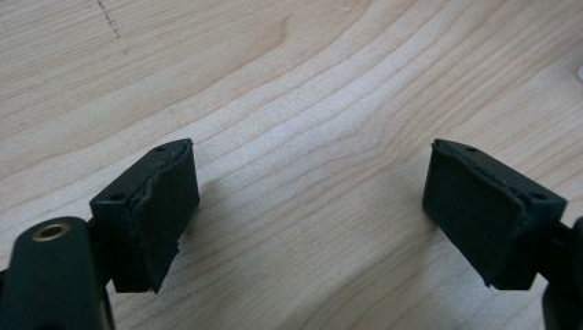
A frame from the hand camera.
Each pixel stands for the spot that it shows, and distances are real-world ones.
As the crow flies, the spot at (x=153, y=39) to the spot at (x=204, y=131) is 5.5 cm.
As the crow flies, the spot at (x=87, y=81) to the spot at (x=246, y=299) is 10.7 cm.
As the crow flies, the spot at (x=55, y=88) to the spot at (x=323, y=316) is 13.2 cm.
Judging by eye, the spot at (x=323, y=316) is 8.7 cm from the camera.
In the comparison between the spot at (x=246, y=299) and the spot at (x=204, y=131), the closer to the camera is the spot at (x=246, y=299).
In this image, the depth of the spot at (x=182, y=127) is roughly 11.3 cm.
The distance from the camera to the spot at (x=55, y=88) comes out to 11.9 cm.
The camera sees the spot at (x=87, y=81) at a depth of 12.1 cm.
